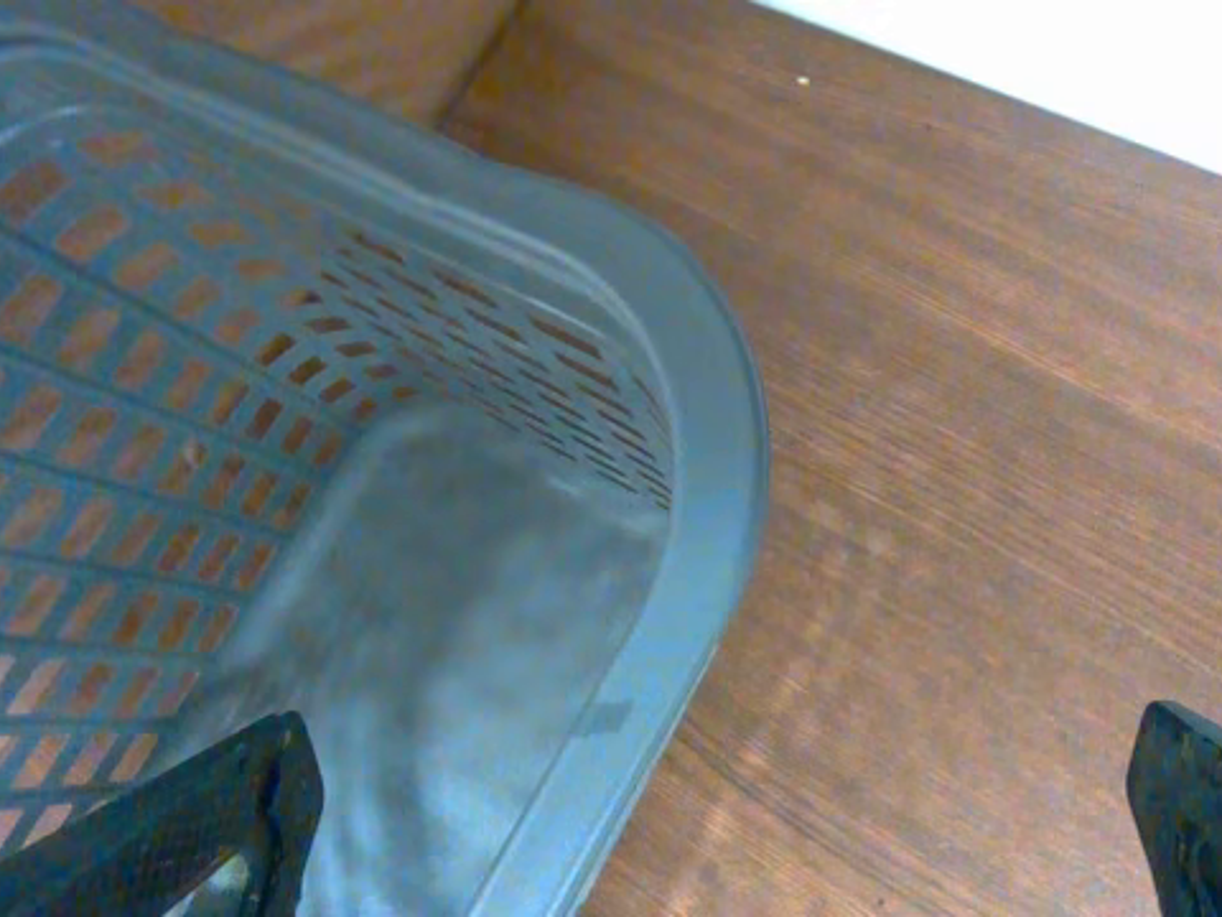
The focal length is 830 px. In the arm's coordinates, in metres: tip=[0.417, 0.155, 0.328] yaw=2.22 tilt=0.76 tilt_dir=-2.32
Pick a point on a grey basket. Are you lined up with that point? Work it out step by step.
Grey basket: pixel (245, 289)
Spot straight below the gripper: (832, 716)
Offset right in the image ≈ -0.231 m
Offset up in the image ≈ 0.168 m
Image right, in the arm's axes = (cos(yaw), sin(yaw)) = (cos(2.22), sin(2.22)) = (-0.605, 0.797)
Image up, in the arm's axes = (-sin(yaw), cos(yaw)) = (-0.797, -0.605)
Move = offset right × image right + offset up × image up = -0.231 × (-0.605, 0.797) + 0.168 × (-0.797, -0.605) = (0.006, -0.286) m
Target = tip + move = (0.417, 0.155) + (0.006, -0.286) = (0.423, -0.131) m
Length of the move = √(0.006² + (-0.286)²) = 0.286 m
Lined up (within 0.02 m)? 0.286 ≥ 0.02, so no
